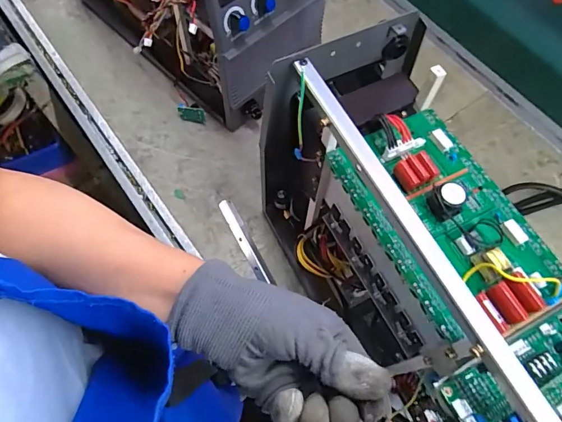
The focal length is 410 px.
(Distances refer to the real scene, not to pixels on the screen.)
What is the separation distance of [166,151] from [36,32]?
0.41m

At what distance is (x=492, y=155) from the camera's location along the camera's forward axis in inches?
27.82

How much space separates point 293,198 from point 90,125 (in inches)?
15.47

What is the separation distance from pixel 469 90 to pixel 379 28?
1.418ft

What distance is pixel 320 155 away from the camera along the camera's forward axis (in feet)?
1.39

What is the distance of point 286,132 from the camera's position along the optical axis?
49.5 cm

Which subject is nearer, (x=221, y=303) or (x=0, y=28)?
(x=221, y=303)

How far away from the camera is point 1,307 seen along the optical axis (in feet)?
0.69

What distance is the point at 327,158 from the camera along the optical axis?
0.41 metres

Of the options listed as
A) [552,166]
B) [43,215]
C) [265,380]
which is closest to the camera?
[265,380]

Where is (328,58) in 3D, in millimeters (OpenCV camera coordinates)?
(48, -155, 415)

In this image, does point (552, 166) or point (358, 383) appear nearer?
point (358, 383)

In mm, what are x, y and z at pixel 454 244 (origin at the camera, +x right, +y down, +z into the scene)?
(156, 30, 367)

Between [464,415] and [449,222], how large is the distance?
15.7cm

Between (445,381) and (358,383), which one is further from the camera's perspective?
(445,381)

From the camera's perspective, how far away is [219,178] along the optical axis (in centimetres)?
67.4

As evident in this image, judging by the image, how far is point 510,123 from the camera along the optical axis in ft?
2.42

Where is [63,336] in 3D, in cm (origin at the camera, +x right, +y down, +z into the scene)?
(-13.1, 7.6, 24.7)

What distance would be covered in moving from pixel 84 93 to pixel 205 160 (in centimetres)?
25.6

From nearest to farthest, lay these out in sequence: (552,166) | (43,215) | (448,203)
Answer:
(43,215), (448,203), (552,166)

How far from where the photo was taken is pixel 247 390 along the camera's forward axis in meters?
0.27

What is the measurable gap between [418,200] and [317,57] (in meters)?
0.17

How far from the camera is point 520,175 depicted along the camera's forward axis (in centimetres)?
68.3
